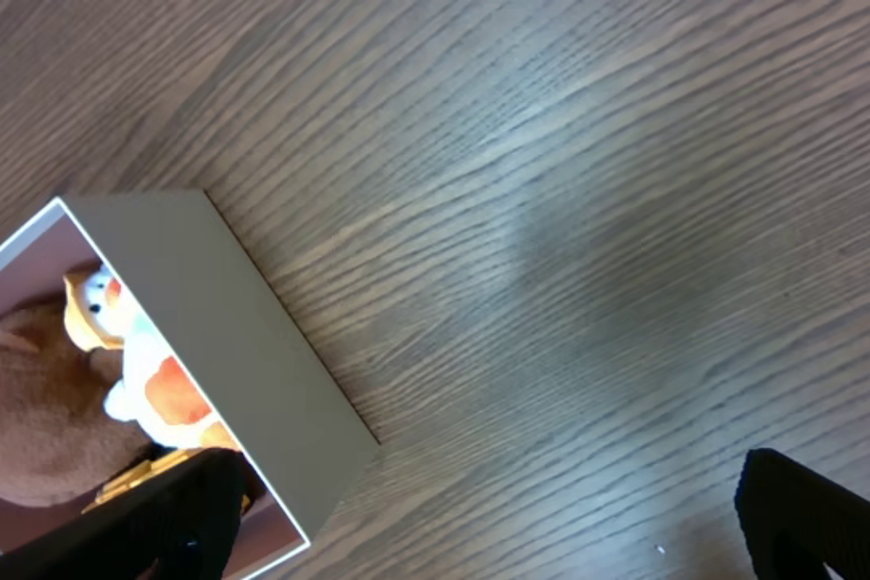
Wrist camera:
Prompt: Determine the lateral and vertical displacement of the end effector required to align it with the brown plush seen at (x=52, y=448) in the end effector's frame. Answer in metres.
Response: 0.236 m left and 0.127 m down.

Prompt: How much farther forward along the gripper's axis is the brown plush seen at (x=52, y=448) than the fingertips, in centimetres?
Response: 14.8 cm.

